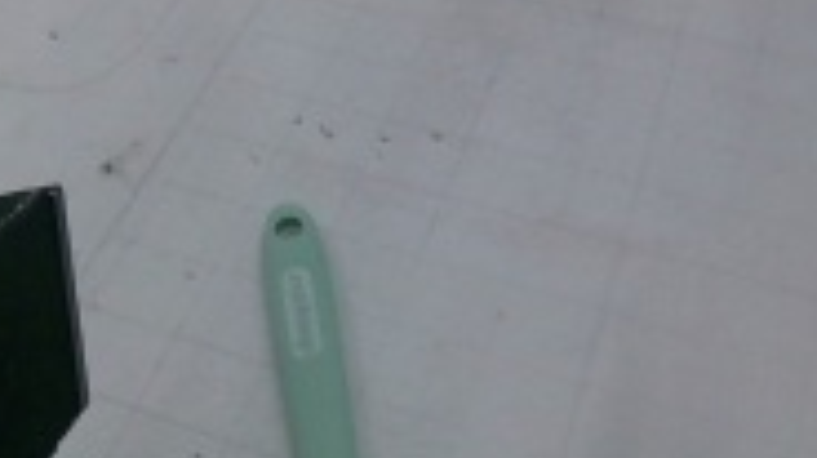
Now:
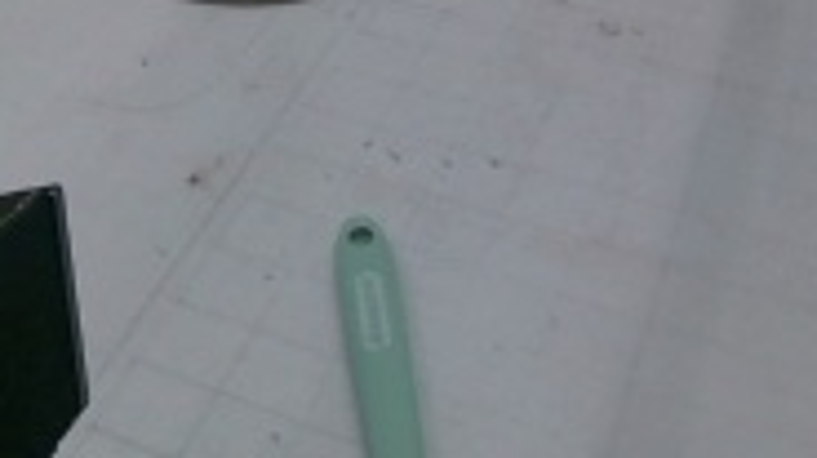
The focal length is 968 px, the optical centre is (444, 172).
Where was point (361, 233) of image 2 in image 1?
[290, 224]
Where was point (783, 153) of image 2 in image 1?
[749, 114]
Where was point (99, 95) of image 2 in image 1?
[3, 75]
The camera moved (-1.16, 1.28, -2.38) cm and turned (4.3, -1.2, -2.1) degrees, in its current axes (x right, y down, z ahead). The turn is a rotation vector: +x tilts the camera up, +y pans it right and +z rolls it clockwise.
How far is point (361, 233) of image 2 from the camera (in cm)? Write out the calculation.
Match in image 1: (290, 224)
Lens distortion: small
With the camera's turn undone = (290, 224) rotated by (-4.3, 1.2, 2.1) degrees = (307, 292)
Parallax in y = 292 - 233 = 59 px
Pixels from centre = 292 - 172 = 120 px
Depth = (focal length * move down - pixels from centre * move ahead) / parallax = (968 * 1.28 - 120 * (-2.38)) / 59 = (1239.04 - (-285.6)) / 59 = 1524.64 / 59 = 25.8 cm
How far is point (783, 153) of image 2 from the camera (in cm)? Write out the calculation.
Match in image 1: (749, 114)
Lens distortion: small
With the camera's turn undone = (749, 114) rotated by (-4.3, 1.2, 2.1) degrees = (772, 198)
Parallax in y = 198 - 153 = 45 px
Pixels from centre = 198 - 172 = 26 px
Depth = (focal length * move down - pixels from centre * move ahead) / parallax = (968 * 1.28 - 26 * (-2.38)) / 45 = (1239.04 - (-61.88)) / 45 = 1300.92 / 45 = 28.9 cm
